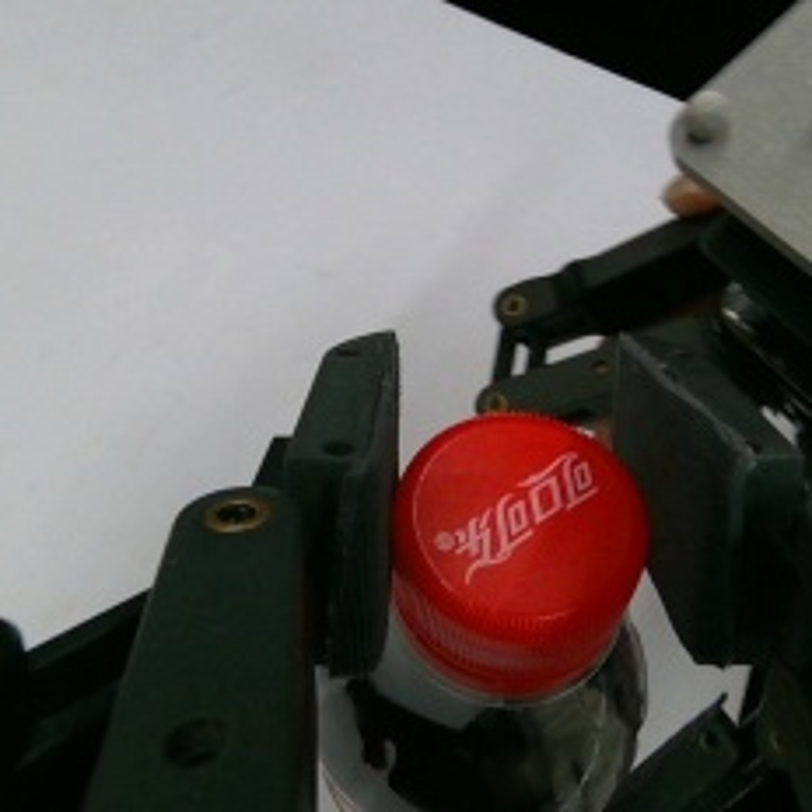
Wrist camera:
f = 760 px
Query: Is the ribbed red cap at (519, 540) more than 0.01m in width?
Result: Yes.
